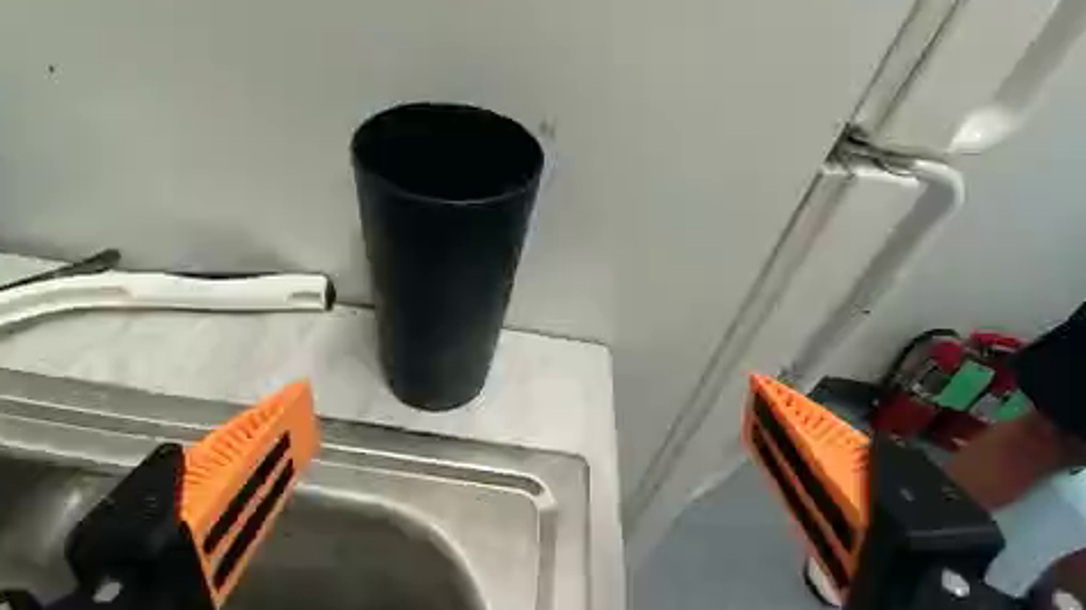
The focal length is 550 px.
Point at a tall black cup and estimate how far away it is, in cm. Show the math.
Position in the image: (444, 172)
Edge pixels: (448, 106), (448, 407)
Apparent size = 407 - 106 = 301 px
Physical size ≈ 17.7 cm
Distance = focal length * physical size / apparent size = 550 * 17.7 / 301 = 32.3 cm
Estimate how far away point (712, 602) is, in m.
1.13
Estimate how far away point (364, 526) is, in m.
0.30
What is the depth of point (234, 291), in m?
0.37
